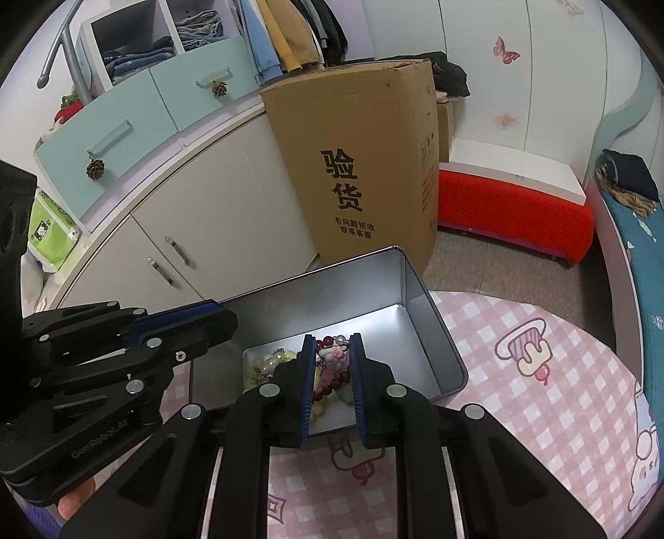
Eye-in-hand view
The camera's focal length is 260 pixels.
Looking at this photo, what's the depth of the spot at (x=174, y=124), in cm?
52.6 centimetres
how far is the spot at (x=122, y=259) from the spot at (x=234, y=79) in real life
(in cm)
65.1 centimetres
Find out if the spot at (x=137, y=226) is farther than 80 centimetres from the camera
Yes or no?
No
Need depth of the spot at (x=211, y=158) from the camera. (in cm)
58.2 centimetres
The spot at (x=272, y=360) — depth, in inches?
7.4 inches
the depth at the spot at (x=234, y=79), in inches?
23.9 inches
